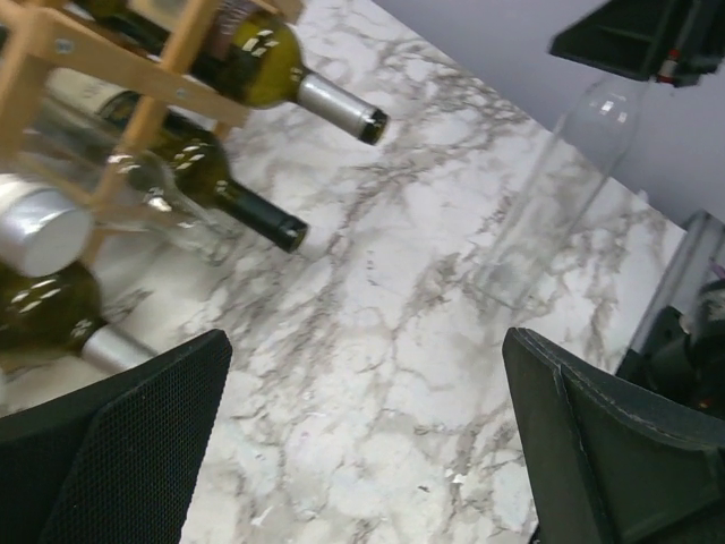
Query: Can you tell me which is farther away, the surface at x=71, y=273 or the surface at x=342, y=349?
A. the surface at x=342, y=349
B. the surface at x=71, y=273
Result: A
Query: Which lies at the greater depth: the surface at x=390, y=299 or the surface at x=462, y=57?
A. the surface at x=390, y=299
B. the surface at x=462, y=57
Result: B
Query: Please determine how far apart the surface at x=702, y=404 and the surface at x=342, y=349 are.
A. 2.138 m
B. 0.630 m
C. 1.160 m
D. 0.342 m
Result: D
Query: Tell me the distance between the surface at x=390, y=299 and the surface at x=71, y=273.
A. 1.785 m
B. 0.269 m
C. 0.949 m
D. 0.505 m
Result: B
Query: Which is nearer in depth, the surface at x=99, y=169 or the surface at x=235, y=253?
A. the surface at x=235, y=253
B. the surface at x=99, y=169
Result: B
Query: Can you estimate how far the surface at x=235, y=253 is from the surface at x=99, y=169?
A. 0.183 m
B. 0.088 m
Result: A
